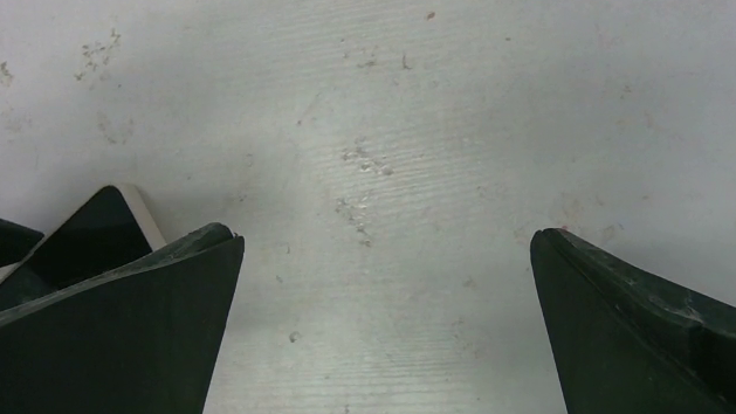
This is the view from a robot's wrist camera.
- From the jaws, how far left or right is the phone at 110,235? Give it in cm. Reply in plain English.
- Should be 15.5 cm left.
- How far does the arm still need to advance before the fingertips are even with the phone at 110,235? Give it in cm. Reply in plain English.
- 7.2 cm or so.
